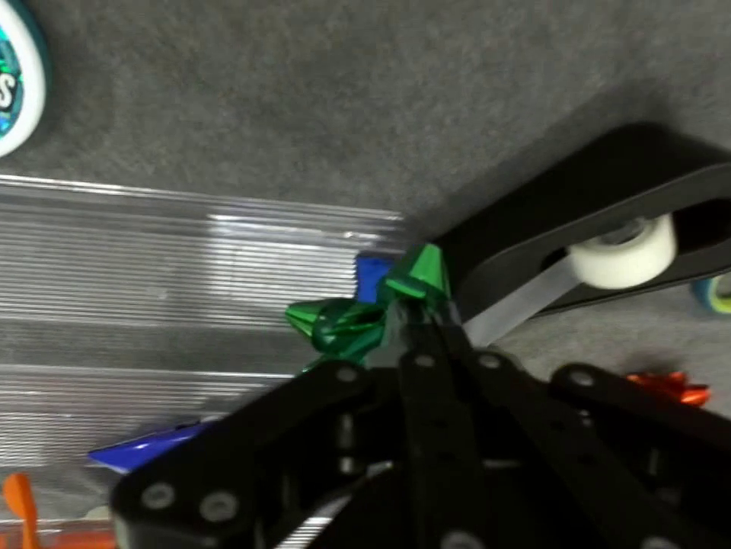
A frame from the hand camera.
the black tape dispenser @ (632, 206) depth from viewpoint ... 24.3 centimetres.
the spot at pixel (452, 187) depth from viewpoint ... 28.4 centimetres.
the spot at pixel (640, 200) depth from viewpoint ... 24.1 centimetres.
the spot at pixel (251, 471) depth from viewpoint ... 9.0 centimetres.
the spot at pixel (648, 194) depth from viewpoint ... 23.9 centimetres.
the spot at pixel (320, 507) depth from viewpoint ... 11.5 centimetres.
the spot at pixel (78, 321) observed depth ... 29.0 centimetres.
